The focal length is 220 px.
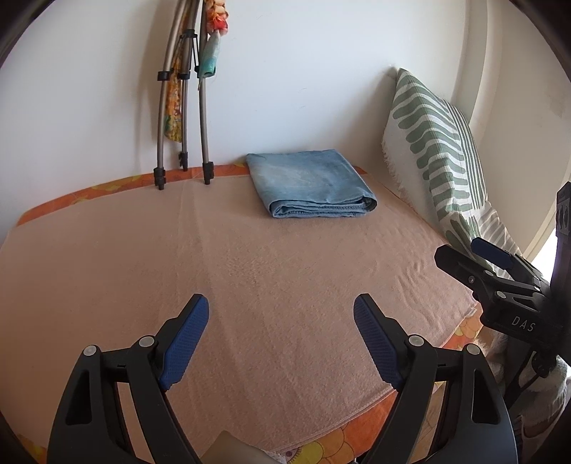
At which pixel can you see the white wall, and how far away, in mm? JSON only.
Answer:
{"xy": [303, 71], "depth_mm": 434}

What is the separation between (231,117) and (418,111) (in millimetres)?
522

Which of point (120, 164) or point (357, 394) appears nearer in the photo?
point (357, 394)

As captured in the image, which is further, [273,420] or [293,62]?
[293,62]

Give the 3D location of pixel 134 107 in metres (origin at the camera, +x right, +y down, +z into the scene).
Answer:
(-0.325, -0.287, 0.343)

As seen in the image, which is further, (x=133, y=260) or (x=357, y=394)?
(x=133, y=260)

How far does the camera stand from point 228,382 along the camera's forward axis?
173 millimetres

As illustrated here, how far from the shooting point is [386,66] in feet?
1.551

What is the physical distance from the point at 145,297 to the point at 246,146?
43.0 cm

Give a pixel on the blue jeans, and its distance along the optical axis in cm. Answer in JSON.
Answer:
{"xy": [309, 182], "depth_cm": 43.6}

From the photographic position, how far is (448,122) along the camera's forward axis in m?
0.512

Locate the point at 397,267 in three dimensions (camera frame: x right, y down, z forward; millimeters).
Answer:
(198, 52, 339)

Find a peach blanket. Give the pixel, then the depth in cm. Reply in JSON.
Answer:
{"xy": [249, 285], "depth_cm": 26.6}

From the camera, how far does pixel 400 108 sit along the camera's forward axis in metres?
0.506

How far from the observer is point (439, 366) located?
0.055 meters

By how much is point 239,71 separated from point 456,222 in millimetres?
648

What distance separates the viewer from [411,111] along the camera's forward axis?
48.5 cm

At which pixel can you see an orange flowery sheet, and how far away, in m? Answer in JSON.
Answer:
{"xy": [107, 185], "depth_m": 0.398}

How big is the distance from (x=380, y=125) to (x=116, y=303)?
0.819 meters

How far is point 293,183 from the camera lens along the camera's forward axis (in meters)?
0.420

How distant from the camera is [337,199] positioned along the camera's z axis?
398mm
